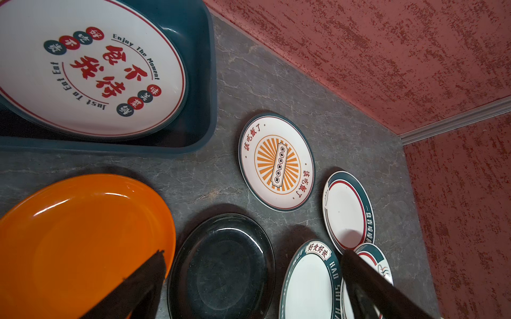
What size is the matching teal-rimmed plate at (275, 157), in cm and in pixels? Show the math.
Actual span ≈ 17.8 cm
Edge pixels: (261, 114), (292, 210)
Span in pixels = √((292 - 261)² + (210 - 114)²) = 101 px
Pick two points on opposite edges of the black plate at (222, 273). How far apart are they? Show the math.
Actual span ≈ 14.5 cm
Edge pixels: (172, 266), (274, 266)
Span in pixels = 274 - 172 = 102 px
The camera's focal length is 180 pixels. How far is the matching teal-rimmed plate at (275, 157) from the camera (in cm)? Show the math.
Depth = focal length · actual span / span in pixels = 180 · 17.8 / 101 = 31.7 cm
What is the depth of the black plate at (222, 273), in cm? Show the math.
Depth = focal length · actual span / span in pixels = 180 · 14.5 / 102 = 25.6 cm
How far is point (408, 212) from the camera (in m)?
0.585
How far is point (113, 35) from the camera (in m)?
0.252
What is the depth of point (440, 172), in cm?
65.0
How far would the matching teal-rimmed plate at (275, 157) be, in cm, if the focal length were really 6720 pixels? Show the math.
Depth = focal length · actual span / span in pixels = 6720 · 17.8 / 101 = 1184.3 cm
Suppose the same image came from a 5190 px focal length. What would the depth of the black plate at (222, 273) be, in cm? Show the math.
Depth = focal length · actual span / span in pixels = 5190 · 14.5 / 102 = 737.8 cm
